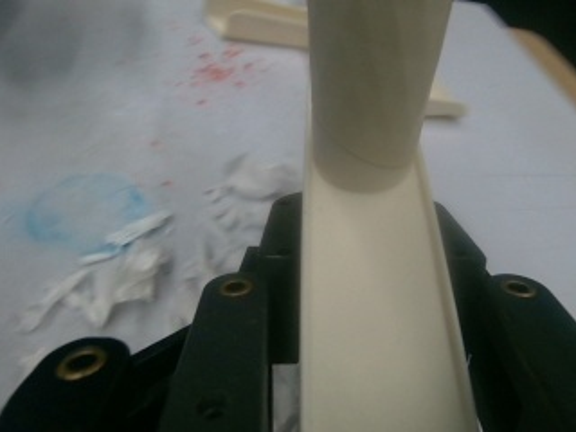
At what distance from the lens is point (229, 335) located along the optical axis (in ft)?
0.205

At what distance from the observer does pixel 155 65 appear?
0.255m

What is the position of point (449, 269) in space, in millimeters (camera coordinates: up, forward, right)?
(-11, 80, 34)

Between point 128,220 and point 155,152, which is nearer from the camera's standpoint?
point 128,220

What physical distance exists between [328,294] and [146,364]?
3.4 centimetres

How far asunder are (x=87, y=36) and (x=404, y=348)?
0.278 meters

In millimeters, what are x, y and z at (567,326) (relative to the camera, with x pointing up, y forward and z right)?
(-18, 59, 45)

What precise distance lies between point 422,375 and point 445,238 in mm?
34

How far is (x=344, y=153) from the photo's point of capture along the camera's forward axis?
0.092 metres

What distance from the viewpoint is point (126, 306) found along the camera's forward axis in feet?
0.519

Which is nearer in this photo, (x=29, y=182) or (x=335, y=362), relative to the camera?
(x=335, y=362)

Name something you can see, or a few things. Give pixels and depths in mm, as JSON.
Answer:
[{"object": "scraps", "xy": [123, 261], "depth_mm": 166}]

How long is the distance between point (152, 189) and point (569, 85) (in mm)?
434

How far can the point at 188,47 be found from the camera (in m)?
0.274

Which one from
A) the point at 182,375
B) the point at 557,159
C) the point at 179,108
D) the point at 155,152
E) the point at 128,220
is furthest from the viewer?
the point at 557,159

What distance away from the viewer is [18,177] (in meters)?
0.187

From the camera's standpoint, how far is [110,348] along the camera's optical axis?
0.065 m

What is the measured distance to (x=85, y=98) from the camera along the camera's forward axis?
0.226m
